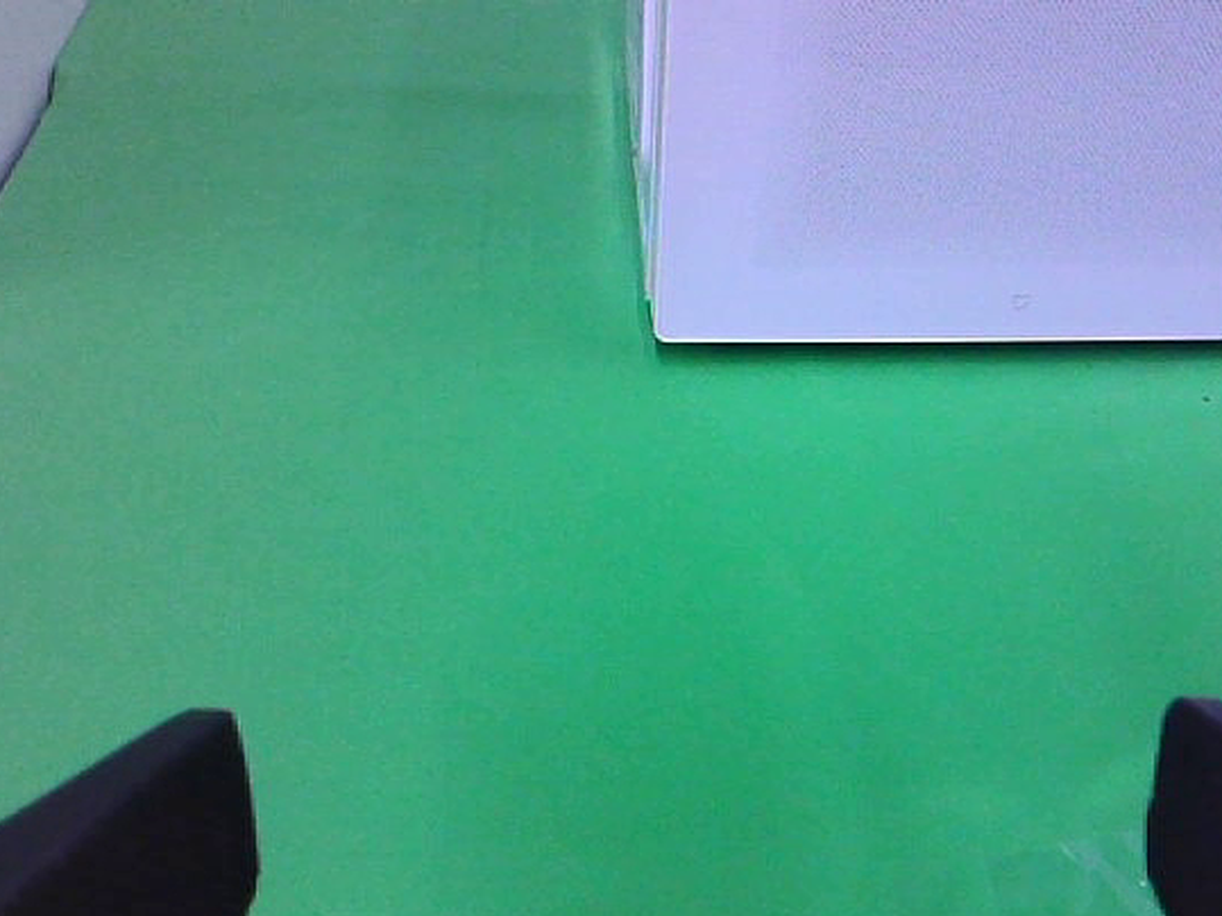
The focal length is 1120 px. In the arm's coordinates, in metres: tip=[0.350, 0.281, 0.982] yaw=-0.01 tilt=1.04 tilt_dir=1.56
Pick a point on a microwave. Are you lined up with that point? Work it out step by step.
Microwave: pixel (1030, 162)
Where the gripper would land if it went straight down: below the picture
Offset right in the picture: about 0.132 m
Offset up in the picture: about 0.328 m
Picture right, in the arm's axes = (cos(yaw), sin(yaw)) = (cos(-0.01), sin(-0.01)) = (1.000, -0.010)
Picture up, in the arm's axes = (-sin(yaw), cos(yaw)) = (0.010, 1.000)
Move = offset right * picture right + offset up * picture up = 0.132 * (1.000, -0.010) + 0.328 * (0.010, 1.000) = (0.135, 0.327) m
Goal = tip + move = (0.350, 0.281) + (0.135, 0.327) = (0.485, 0.608) m
Distance to move = sqrt(0.135^2 + 0.327^2) = 0.354 m
Lined up (within 0.02 m)? 0.354 >= 0.02, so no
